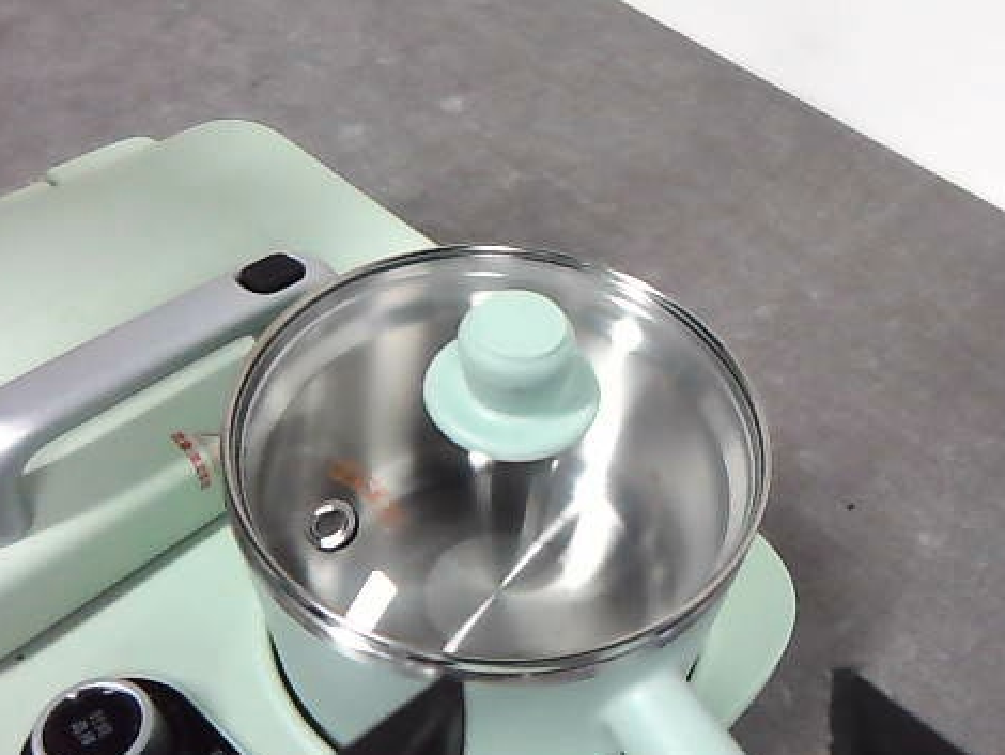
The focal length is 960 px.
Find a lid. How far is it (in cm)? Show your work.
Position in the image: (497, 454)
Opposite edges: (225, 461), (766, 461)
Span in the image = 766 - 225 = 541 px
Physical span ≈ 15.4 cm
Distance from the camera = focal length * physical span / span in the image = 960 * 15.4 / 541 = 27.3 cm
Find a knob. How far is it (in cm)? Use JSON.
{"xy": [99, 738], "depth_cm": 28.0}
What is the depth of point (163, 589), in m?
0.33
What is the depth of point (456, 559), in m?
0.34
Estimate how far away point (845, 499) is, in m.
0.48
